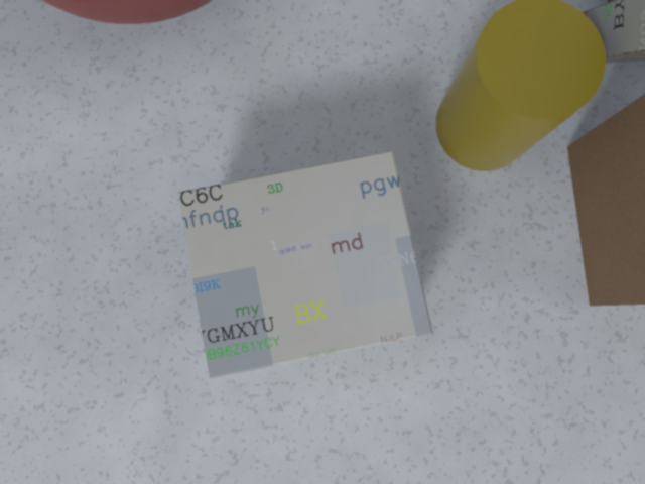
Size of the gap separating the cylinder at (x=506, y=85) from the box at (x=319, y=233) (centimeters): 4.1 cm
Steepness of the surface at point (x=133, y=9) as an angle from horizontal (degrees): 87 deg
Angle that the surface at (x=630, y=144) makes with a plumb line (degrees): 0 deg
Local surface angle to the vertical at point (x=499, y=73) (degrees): 90 deg
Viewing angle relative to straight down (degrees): 7 deg
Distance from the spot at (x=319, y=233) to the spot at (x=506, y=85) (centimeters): 9.2 cm
